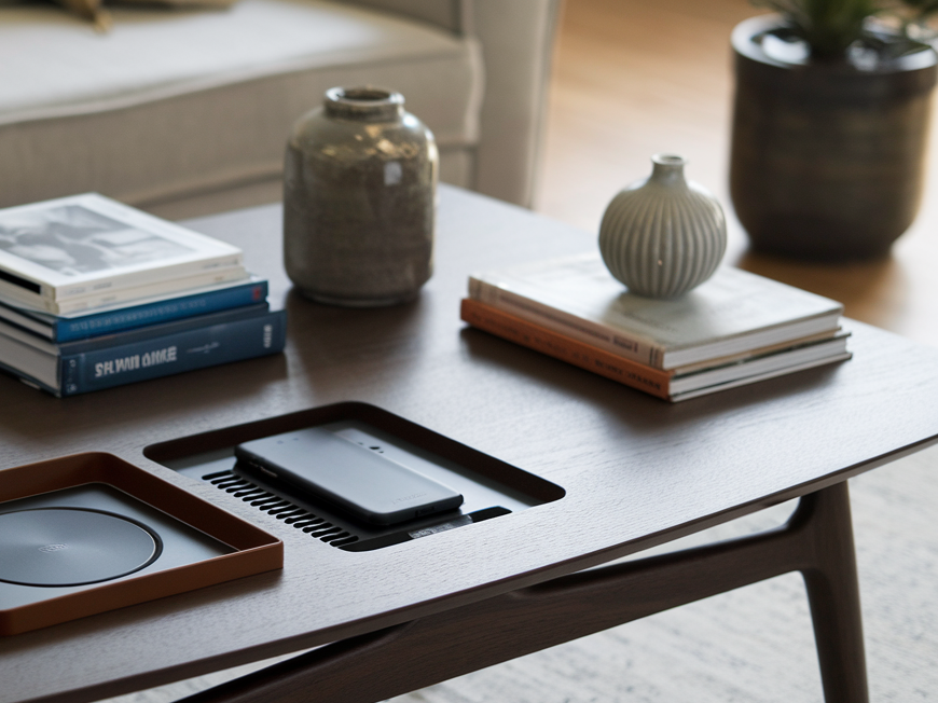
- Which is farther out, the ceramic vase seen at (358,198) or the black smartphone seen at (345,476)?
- Farther: the ceramic vase
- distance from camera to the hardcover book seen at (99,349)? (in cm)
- Maybe 146.3 centimeters.
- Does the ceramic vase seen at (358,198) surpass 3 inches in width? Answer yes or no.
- Yes
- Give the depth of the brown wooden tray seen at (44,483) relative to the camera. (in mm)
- Close to 1335 millimeters.
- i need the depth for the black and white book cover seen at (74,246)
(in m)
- Maybe 1.539 meters.
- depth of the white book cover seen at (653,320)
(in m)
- 1.504 meters from the camera.
